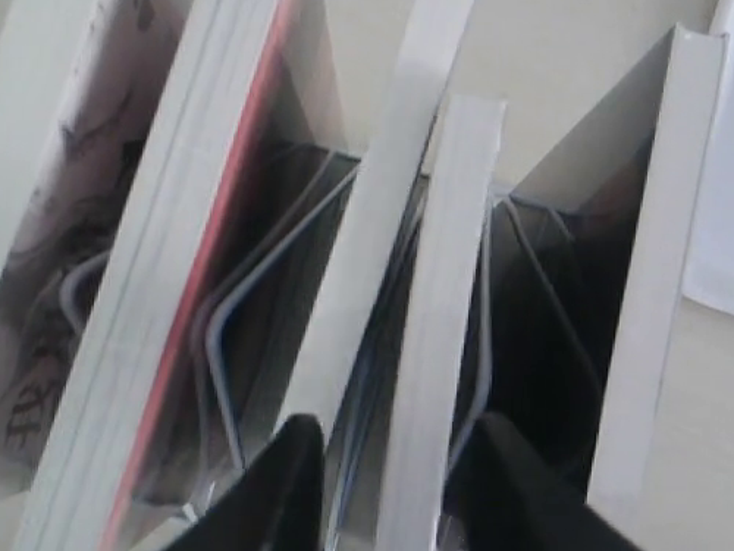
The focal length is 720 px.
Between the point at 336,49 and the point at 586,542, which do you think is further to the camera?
the point at 336,49

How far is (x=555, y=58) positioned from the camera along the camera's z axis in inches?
14.40

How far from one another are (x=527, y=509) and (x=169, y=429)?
0.104 metres

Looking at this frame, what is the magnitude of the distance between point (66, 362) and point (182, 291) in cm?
6.0

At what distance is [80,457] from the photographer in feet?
0.471

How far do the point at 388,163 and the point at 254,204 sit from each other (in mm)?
59

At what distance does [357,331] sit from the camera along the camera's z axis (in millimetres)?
137

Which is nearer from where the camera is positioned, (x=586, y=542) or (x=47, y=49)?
(x=586, y=542)

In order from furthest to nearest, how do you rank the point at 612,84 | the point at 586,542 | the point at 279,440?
the point at 612,84 > the point at 279,440 > the point at 586,542

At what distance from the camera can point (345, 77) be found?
14.58 inches

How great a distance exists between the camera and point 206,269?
15.7cm

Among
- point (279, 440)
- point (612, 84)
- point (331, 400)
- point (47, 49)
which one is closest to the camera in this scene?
point (279, 440)

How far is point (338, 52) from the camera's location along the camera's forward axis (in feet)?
1.223

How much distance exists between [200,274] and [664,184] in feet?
0.317

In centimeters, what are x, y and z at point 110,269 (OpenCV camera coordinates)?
(-5.1, -0.1, 14.7)

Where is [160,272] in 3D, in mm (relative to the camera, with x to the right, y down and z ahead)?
(-41, -1, 147)

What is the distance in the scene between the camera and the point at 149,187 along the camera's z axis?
0.149 metres

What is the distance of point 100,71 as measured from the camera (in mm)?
165

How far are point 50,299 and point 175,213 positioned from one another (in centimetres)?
4.5

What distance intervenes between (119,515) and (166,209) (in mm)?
61

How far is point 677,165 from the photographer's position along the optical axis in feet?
0.474

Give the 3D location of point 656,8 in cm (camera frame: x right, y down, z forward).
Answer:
(14.8, -13.7, 36.6)

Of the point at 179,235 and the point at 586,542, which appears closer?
the point at 586,542
